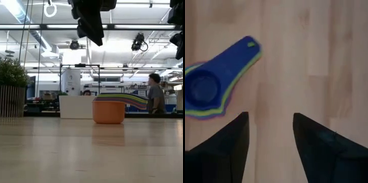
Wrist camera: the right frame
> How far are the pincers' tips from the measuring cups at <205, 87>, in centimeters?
roughly 15 centimeters
